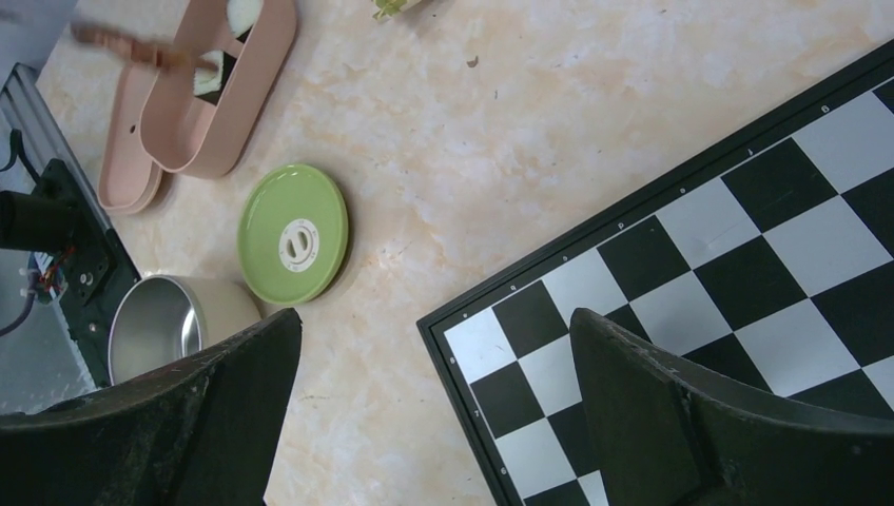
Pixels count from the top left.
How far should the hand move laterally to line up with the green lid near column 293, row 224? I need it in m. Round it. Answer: left 0.12 m
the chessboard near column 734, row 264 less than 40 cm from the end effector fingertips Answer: yes
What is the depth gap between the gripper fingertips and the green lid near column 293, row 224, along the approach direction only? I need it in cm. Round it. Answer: about 18 cm
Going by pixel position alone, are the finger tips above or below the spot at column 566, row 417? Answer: above
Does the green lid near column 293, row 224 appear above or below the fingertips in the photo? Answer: above
